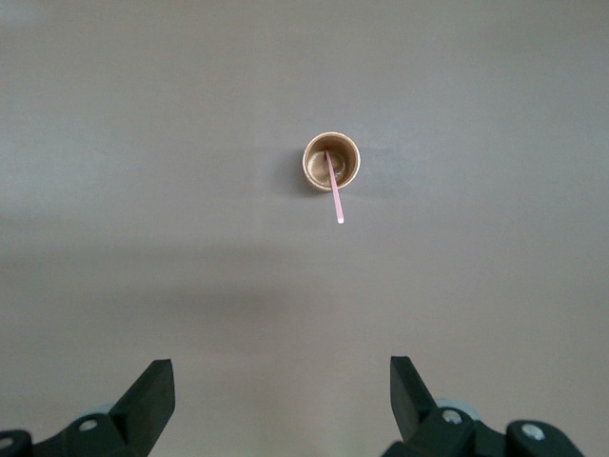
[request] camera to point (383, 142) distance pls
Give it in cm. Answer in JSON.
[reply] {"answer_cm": 63.8}
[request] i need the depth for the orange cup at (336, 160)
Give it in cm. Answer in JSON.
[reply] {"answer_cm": 63.2}
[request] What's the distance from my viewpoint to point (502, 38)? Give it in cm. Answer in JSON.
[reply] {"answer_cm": 61.8}
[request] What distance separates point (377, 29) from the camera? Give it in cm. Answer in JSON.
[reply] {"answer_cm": 61.9}
